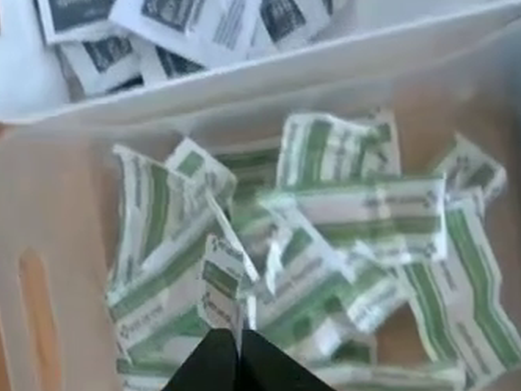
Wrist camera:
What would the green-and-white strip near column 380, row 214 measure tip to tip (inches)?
About 1.8 inches.
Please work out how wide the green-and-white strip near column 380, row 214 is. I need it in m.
It's about 0.029 metres across.
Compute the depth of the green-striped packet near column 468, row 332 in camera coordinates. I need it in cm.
Maybe 19.9 centimetres.
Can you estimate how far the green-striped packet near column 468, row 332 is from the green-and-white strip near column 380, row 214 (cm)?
Around 6.1 centimetres, point to point.
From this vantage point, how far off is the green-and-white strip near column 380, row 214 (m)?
I'd estimate 0.188 metres.
